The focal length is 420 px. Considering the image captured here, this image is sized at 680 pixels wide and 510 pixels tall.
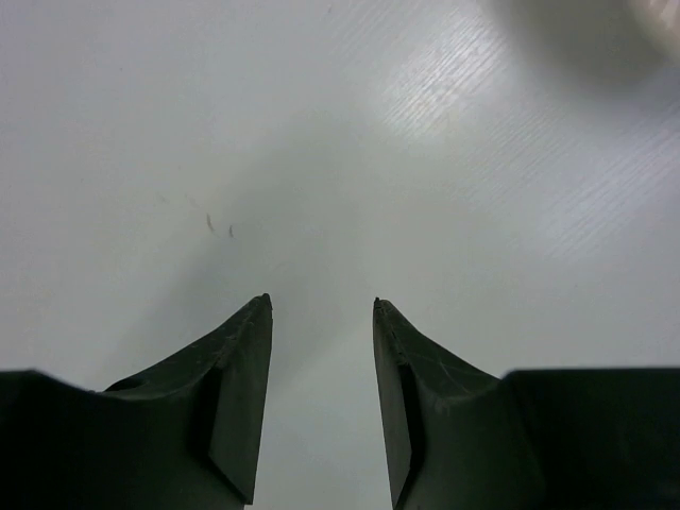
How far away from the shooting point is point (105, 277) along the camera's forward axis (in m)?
0.32

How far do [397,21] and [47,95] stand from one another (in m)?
0.24

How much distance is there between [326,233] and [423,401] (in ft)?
0.81

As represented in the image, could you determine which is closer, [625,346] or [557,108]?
[557,108]

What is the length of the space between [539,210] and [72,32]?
0.34 m

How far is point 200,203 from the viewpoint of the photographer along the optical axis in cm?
30.2

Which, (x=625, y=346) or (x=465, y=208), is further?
(x=625, y=346)

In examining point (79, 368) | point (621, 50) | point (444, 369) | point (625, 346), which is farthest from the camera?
point (79, 368)

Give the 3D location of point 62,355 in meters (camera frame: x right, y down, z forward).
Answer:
(-0.234, 0.083, 0.343)

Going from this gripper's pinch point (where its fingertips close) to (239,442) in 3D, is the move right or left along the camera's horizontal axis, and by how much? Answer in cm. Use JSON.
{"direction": "left", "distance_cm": 1.8}

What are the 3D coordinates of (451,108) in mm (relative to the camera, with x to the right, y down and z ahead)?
(71, -98, 277)

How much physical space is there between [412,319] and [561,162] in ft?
0.50

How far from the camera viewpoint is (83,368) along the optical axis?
0.34 m

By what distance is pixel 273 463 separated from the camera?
363 mm

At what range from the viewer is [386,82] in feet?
0.90

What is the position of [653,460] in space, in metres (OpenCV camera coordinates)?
(0.023, 0.015, 0.031)

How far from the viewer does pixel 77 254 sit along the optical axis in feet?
1.04

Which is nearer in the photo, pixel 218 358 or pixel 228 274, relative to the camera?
pixel 218 358

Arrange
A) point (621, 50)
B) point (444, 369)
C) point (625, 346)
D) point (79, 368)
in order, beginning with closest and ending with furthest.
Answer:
point (444, 369), point (621, 50), point (625, 346), point (79, 368)

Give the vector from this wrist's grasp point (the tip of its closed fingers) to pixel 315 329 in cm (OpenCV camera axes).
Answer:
(-1.6, 3.9, 17.6)

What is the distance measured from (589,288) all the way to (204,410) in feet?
1.02

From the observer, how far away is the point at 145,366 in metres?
0.34

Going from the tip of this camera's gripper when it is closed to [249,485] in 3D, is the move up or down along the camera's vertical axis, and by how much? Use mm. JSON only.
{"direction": "down", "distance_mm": 42}

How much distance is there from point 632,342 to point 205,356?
34.0 cm

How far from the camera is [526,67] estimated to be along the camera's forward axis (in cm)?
26.8

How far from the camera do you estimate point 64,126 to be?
11.49 inches

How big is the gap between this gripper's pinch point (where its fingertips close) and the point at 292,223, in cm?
16.3
